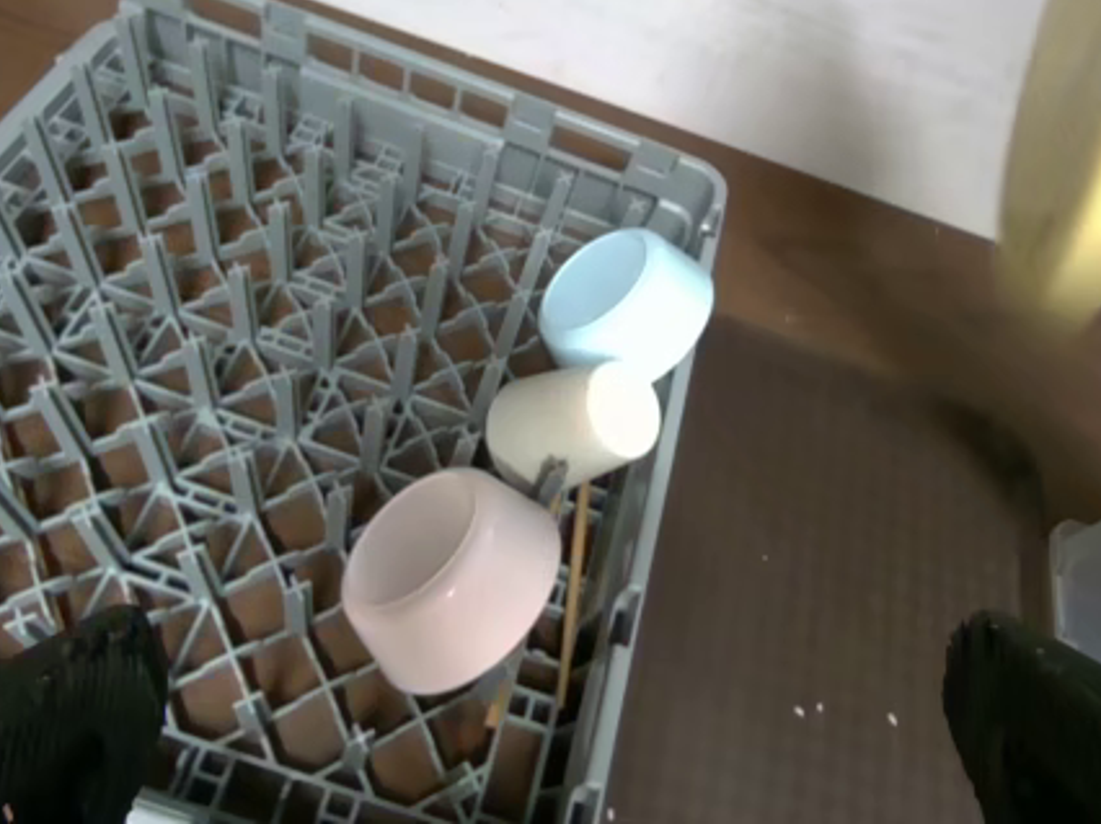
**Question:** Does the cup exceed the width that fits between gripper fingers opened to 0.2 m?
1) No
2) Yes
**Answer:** 1) No

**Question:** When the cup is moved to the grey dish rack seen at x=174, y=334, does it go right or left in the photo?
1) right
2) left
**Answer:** 2) left

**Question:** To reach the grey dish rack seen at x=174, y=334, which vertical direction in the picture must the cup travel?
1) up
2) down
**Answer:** 1) up

